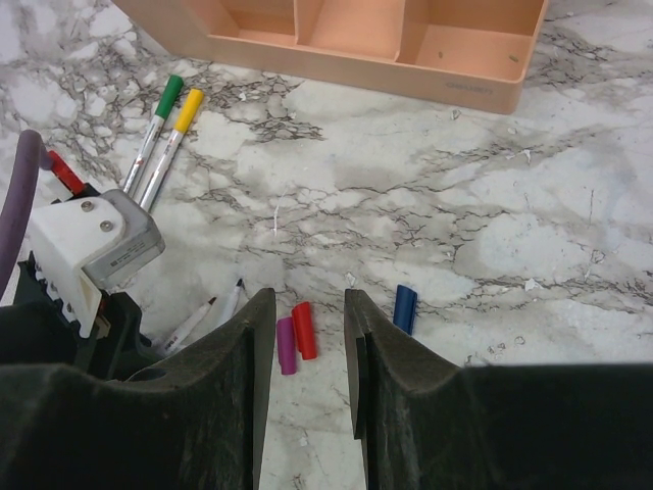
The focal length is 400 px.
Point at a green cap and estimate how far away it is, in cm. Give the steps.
Position in the image: (176, 82)
Opposite edges: (159, 115), (178, 77)
Size in the image = sqrt((178 - 159)**2 + (115 - 77)**2) = 42 px
Actual size ~ 4.0 cm
Depth = focal length * actual size / size in the image = 400 * 4.0 / 42 = 38.1 cm
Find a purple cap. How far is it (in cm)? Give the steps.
Position in the image: (284, 326)
Opposite edges: (284, 319), (288, 374)
Size in the image = sqrt((288 - 284)**2 + (374 - 319)**2) = 55 px
Actual size ~ 4.0 cm
Depth = focal length * actual size / size in the image = 400 * 4.0 / 55 = 29.1 cm
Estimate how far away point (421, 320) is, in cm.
28.0
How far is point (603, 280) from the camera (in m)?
0.250
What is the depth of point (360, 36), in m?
0.301
